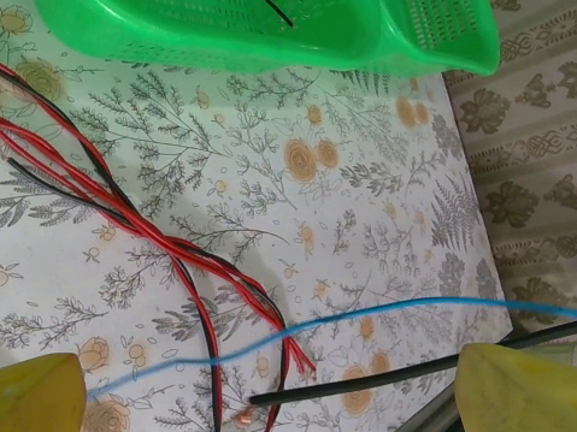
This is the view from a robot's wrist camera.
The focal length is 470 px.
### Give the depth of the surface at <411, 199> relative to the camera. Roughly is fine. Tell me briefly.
538 mm from the camera.

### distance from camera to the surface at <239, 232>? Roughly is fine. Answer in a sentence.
Its depth is about 349 mm.

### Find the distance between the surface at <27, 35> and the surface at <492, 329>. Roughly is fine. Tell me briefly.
Roughly 593 mm.

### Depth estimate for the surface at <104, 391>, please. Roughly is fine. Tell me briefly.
Somewhere near 257 mm.

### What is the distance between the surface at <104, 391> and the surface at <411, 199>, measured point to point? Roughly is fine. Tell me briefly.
approx 388 mm

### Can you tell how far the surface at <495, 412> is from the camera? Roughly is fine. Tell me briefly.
Approximately 83 mm.

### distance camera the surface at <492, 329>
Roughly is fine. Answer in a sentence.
The surface at <492, 329> sits about 610 mm away.

